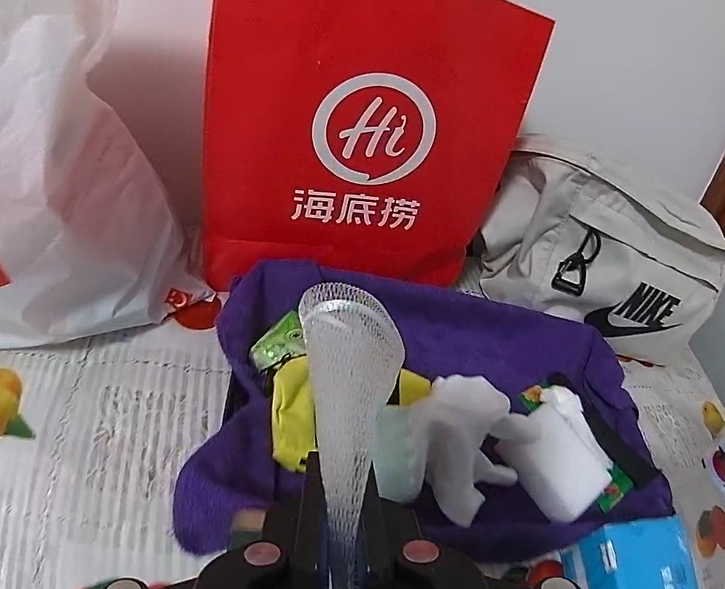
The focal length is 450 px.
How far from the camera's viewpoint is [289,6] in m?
0.225

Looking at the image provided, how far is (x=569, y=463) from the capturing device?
274mm

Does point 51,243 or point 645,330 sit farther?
point 645,330

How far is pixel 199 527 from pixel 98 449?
0.328ft

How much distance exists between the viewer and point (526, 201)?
0.382m

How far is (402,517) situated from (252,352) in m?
0.221

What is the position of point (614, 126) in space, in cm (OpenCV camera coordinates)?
(31.3, -21.8, 46.2)

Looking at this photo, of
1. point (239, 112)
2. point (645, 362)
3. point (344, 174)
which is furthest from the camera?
point (645, 362)

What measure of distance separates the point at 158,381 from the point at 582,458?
0.309m

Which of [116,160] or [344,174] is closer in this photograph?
[116,160]

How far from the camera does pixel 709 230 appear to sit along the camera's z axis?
396mm

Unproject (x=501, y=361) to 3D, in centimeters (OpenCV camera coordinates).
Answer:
(12.4, 5.7, 37.8)

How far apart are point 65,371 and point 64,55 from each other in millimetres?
219

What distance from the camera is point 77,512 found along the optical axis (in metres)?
0.200

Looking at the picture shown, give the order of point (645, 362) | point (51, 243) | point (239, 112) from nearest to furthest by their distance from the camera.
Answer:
point (51, 243) < point (239, 112) < point (645, 362)

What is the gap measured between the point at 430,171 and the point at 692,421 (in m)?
0.419

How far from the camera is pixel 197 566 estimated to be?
201 millimetres

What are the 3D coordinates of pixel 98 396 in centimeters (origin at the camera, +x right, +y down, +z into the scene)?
(-18.2, 6.6, 26.2)

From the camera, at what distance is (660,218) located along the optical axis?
1.175 feet

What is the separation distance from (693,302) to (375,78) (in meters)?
0.421

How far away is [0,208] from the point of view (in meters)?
0.170

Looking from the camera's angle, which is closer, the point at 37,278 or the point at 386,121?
the point at 37,278

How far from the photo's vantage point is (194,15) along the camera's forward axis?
30.0cm
